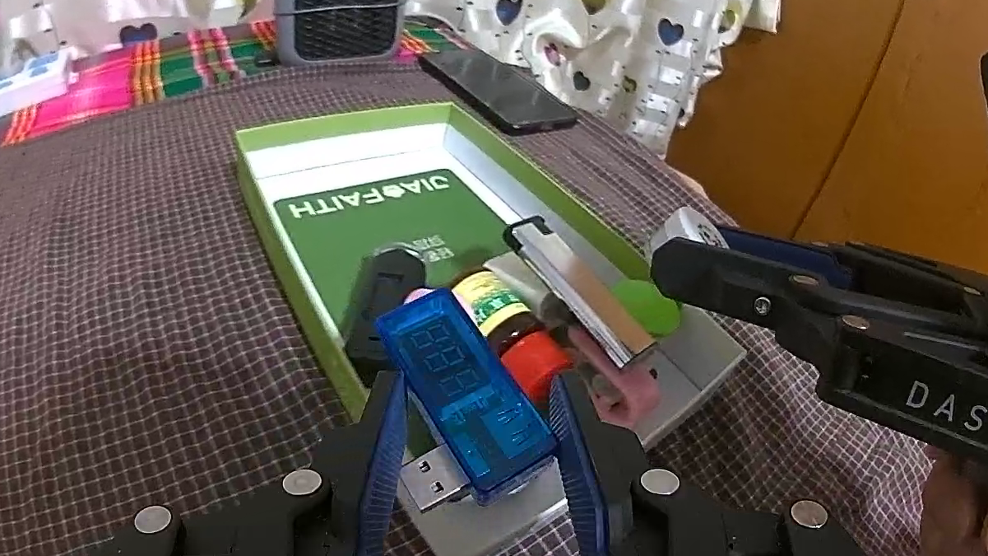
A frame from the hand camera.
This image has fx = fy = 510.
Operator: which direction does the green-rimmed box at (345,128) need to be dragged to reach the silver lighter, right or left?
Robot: Right
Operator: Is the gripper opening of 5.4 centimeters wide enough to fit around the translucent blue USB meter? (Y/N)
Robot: Y
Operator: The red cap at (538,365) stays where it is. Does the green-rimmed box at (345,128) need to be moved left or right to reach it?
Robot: Right
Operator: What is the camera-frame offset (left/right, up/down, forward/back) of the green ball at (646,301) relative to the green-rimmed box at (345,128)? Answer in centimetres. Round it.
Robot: Right: 15 centimeters, then down: 10 centimeters, then back: 8 centimeters
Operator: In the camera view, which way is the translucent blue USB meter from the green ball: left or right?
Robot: Left
